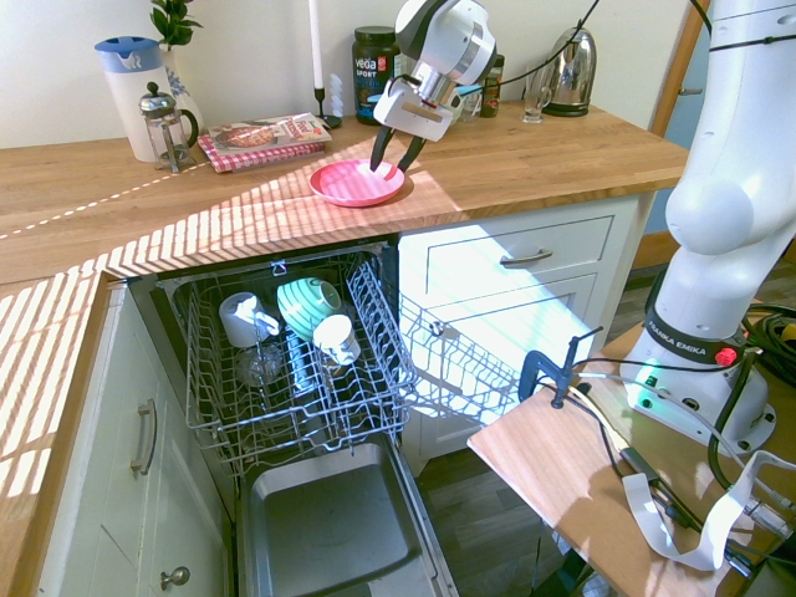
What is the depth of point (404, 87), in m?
0.895
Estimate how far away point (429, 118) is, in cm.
99.3
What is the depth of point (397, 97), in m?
0.896
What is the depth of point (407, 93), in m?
0.906
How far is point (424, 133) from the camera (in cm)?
101.3
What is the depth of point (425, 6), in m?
0.750
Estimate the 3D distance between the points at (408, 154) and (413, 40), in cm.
28.3
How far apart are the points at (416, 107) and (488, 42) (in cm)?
18.5
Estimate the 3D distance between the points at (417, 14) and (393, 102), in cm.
16.3
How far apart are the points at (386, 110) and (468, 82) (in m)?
0.155
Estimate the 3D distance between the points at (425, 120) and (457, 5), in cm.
20.6
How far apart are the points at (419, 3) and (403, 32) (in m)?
0.049
